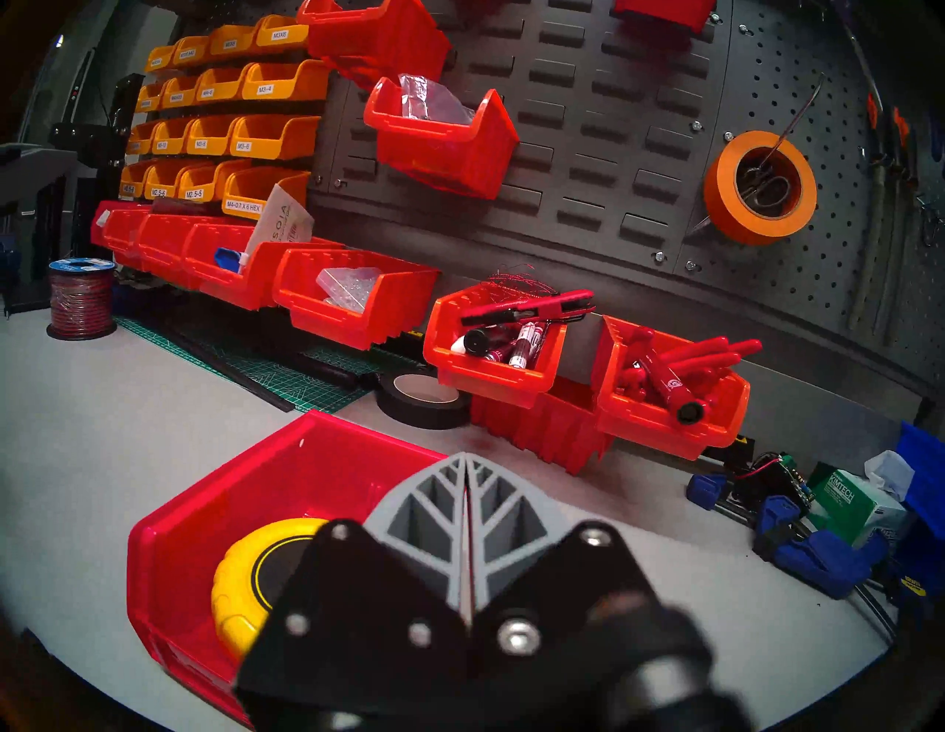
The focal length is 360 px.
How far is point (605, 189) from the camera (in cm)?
38.5
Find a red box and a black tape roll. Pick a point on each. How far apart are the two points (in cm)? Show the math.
Red box: at (310, 469), depth ~ 20.6 cm
Black tape roll: at (411, 397), depth ~ 38.8 cm
Offset in the image plane ~ 4.1 cm
Depth offset = 38.8 - 20.6 = 18.2 cm
Distance = sqrt(offset in the image plane**2 + depth offset**2) = sqrt(4.1**2 + 18.2**2) = 18.7 cm
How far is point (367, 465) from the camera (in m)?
0.200
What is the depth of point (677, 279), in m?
0.389
